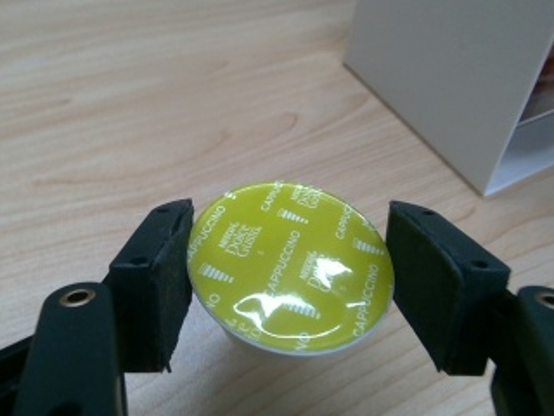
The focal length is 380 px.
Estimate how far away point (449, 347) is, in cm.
7.2
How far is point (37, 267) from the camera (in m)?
0.154
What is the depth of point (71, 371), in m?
0.051
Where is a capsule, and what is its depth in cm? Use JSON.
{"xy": [288, 264], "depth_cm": 8.7}
